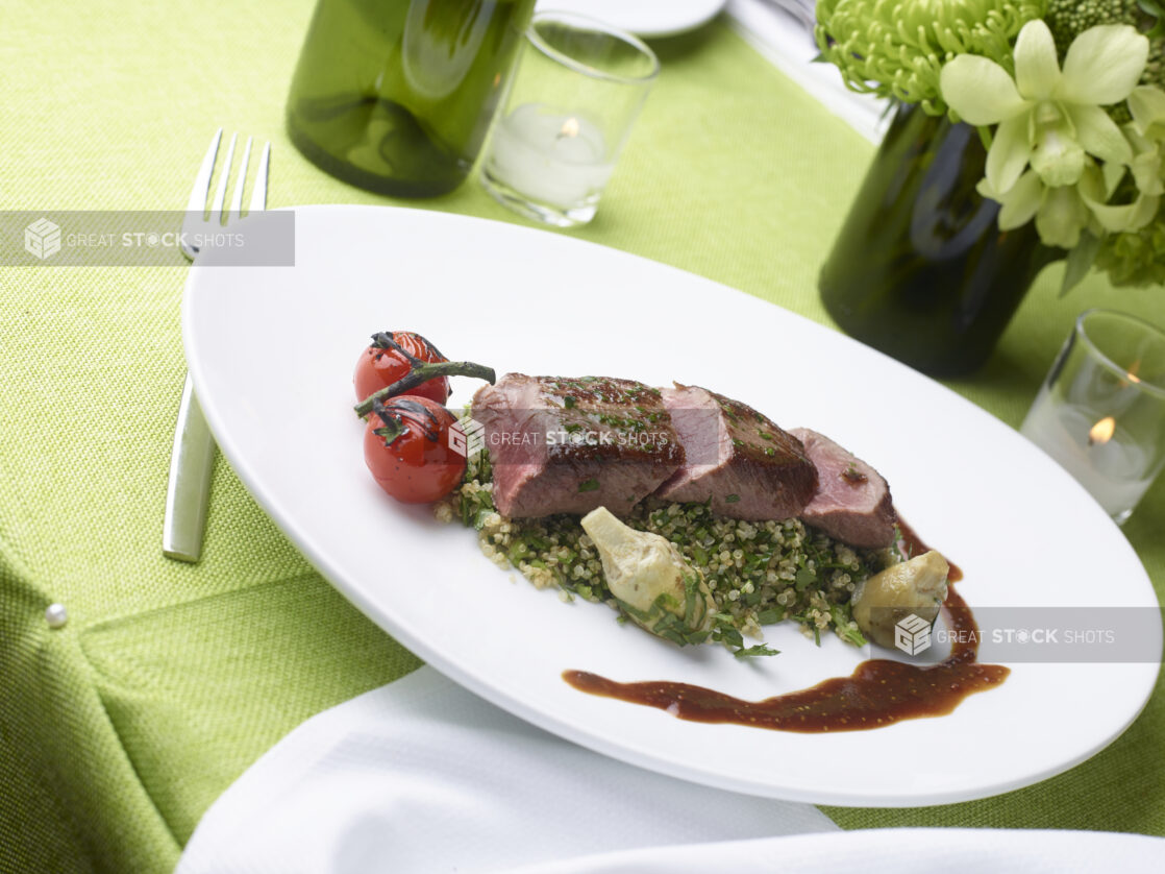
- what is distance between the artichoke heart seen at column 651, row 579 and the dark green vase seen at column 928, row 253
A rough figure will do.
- Roughly 24 centimeters
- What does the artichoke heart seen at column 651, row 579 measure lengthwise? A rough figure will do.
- Roughly 5 centimeters
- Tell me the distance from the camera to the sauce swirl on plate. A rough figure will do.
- Roughly 44 centimeters
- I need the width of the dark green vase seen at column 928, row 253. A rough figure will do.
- Roughly 9 centimeters
